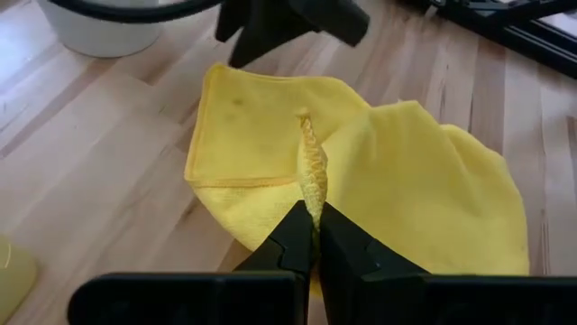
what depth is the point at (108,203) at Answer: That's 21.6 cm.
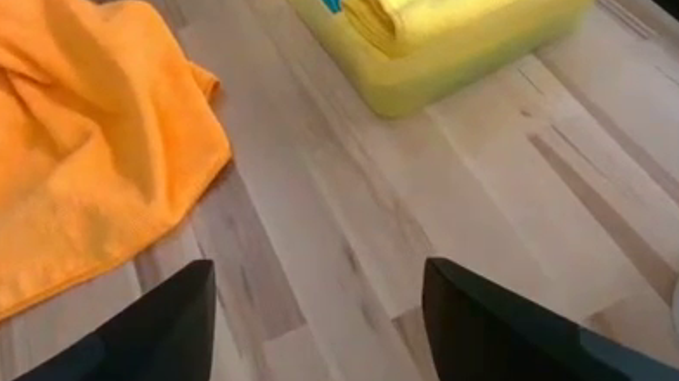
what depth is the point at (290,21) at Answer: That's 45.3 cm.
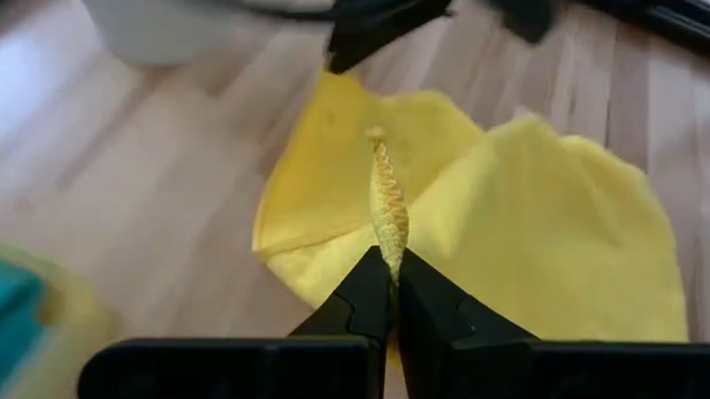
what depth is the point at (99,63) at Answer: That's 28.3 cm.
